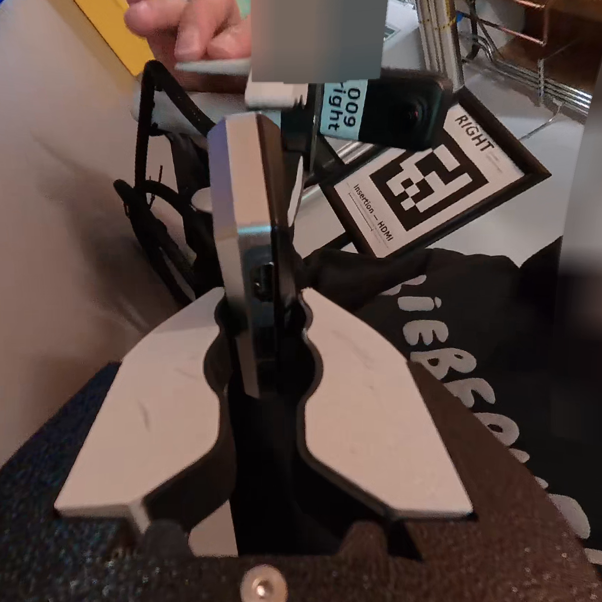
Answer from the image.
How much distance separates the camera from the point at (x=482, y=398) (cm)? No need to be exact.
34 cm
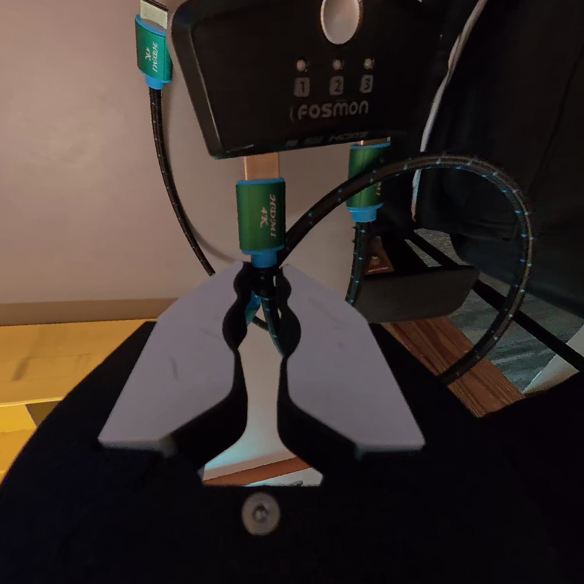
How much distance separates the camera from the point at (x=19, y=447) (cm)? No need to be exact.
37 cm
